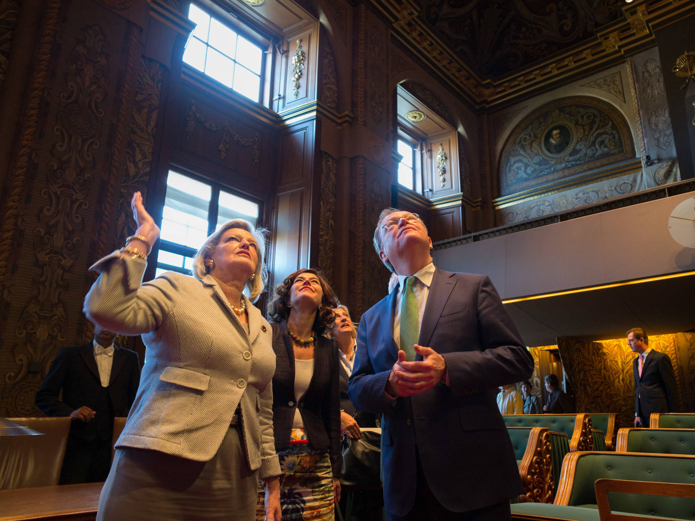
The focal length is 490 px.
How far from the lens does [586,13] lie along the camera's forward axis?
994 cm

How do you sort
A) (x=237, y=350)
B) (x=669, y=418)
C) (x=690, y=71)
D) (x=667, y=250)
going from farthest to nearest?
1. (x=690, y=71)
2. (x=667, y=250)
3. (x=669, y=418)
4. (x=237, y=350)

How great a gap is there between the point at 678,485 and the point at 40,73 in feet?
17.0

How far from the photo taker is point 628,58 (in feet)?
31.6

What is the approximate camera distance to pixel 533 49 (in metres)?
10.8

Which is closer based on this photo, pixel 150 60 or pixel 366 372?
pixel 366 372

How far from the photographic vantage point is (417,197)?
1011cm

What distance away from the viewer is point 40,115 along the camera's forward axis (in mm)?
4223

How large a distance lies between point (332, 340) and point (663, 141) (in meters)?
8.82

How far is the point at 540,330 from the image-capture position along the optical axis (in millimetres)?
8695

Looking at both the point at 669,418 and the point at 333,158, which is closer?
the point at 669,418

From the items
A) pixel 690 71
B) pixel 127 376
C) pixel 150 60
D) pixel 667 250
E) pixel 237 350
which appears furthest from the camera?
pixel 690 71

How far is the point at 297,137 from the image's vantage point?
24.2 feet

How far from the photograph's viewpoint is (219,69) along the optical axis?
7.14 metres

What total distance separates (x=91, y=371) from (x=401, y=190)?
708 centimetres

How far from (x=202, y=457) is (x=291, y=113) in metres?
6.89

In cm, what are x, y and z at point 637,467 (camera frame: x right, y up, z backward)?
(124, -89, -211)

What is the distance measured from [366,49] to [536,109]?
4.65 meters

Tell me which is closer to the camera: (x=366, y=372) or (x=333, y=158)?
(x=366, y=372)

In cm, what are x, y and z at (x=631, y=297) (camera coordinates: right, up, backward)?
(407, -53, -708)

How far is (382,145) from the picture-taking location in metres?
8.12

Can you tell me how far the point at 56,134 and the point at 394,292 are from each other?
13.1 ft

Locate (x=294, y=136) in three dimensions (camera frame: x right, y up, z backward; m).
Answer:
(-0.80, 1.89, -7.42)
